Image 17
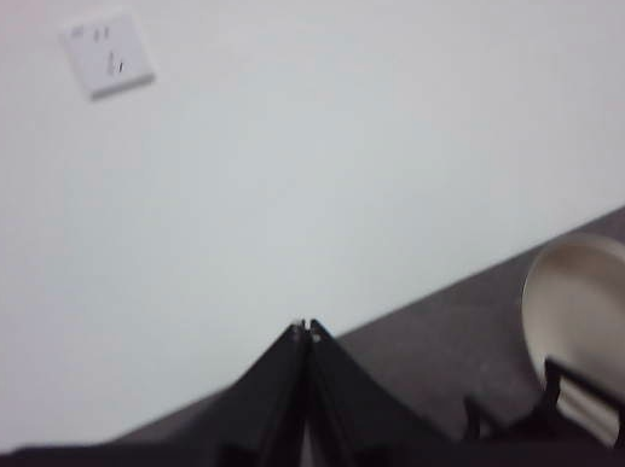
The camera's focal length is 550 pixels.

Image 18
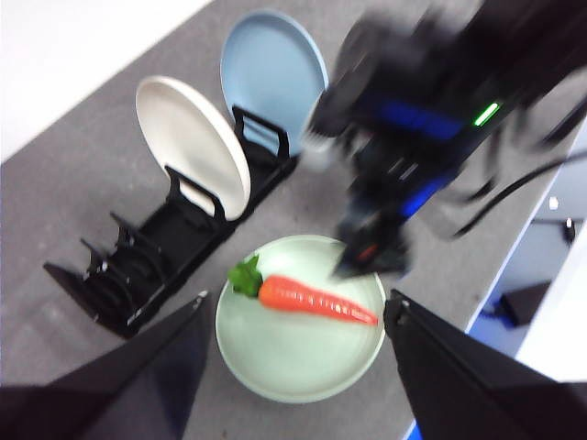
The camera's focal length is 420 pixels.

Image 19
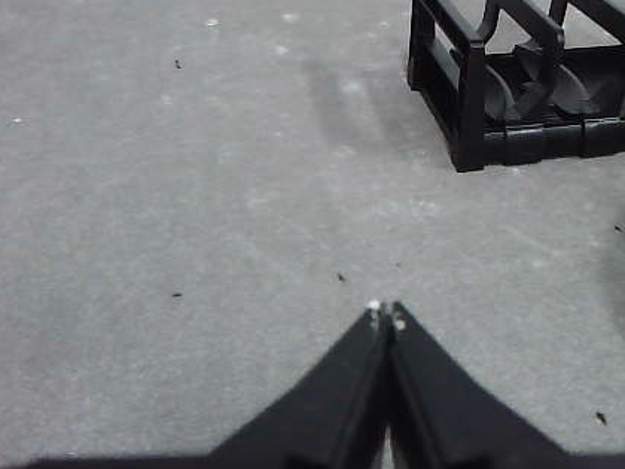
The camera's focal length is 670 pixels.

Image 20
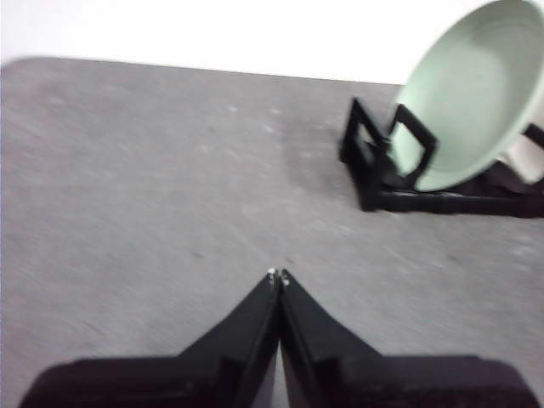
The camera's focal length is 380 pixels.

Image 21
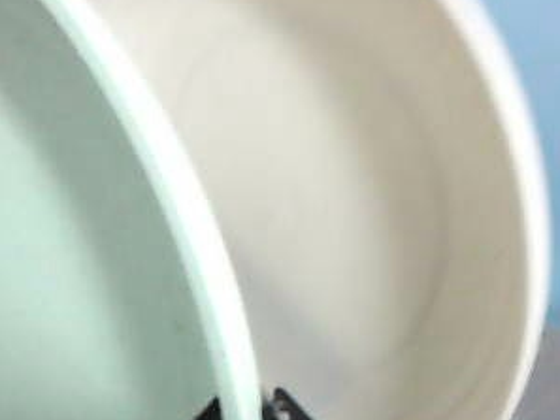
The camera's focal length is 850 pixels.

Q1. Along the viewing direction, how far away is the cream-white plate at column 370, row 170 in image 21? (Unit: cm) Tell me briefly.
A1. 26.1 cm, roughly.

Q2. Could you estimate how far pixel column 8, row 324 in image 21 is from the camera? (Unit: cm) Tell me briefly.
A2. Somewhere near 16.5 cm.

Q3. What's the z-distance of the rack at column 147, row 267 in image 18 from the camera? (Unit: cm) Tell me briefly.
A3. 55.7 cm or so.

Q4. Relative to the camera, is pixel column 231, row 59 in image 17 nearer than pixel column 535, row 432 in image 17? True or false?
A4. false

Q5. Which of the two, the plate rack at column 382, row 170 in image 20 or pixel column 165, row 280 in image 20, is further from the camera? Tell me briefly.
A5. That's the plate rack at column 382, row 170 in image 20.

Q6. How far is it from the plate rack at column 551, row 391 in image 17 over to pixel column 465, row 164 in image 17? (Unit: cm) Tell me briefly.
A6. Around 44.4 cm.

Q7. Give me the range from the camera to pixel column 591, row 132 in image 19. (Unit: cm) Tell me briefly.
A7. The camera is 38.0 cm from pixel column 591, row 132 in image 19.

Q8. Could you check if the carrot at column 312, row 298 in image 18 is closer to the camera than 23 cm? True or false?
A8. false

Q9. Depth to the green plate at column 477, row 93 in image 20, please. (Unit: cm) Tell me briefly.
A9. Somewhere near 39.3 cm.

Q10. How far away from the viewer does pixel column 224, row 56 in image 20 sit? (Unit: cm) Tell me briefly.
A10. 71.4 cm, roughly.

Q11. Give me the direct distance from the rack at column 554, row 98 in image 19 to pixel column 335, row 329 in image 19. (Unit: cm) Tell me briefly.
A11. About 21.7 cm.

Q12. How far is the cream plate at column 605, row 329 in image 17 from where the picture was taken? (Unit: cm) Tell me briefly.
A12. I'd estimate 53.1 cm.

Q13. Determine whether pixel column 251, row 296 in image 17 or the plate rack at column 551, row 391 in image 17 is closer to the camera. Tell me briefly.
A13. I'd say the plate rack at column 551, row 391 in image 17.

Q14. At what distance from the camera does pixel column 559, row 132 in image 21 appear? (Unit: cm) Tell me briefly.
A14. It's 37.9 cm away.

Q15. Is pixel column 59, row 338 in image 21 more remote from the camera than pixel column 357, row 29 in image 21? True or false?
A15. false

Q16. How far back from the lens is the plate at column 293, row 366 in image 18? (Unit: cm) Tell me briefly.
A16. About 47.6 cm.

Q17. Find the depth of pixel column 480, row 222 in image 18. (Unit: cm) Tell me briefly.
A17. 54.3 cm from the camera.

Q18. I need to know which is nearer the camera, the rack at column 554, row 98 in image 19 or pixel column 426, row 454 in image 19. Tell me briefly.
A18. Pixel column 426, row 454 in image 19 is nearer the lens.

